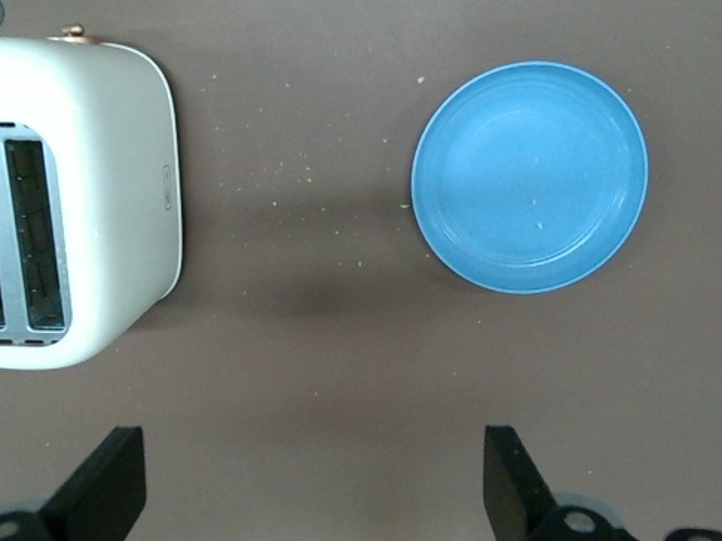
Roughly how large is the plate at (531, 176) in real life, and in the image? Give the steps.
Actual size ≈ 19.8 cm
Opposite edges: (412, 177), (646, 177)
Size in the image = 646 - 412 = 234 px
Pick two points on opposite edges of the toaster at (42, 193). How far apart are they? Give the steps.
Actual size ≈ 21.3 cm
Opposite edges: (25, 39), (61, 366)
Size in the image = √((61 - 25)² + (366 - 39)²) = 329 px
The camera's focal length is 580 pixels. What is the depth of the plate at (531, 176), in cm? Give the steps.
Depth = focal length · actual size / size in the image = 580 · 19.8 / 234 = 49.1 cm
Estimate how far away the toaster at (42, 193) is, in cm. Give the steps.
Depth = focal length · actual size / size in the image = 580 · 21.3 / 329 = 37.6 cm
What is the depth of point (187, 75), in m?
0.501
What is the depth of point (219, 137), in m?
0.513
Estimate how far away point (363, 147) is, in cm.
51.0
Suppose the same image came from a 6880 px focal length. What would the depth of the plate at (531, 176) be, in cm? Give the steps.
Depth = focal length · actual size / size in the image = 6880 · 19.8 / 234 = 582.2 cm
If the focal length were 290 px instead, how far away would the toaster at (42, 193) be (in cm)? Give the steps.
Depth = focal length · actual size / size in the image = 290 · 21.3 / 329 = 18.8 cm
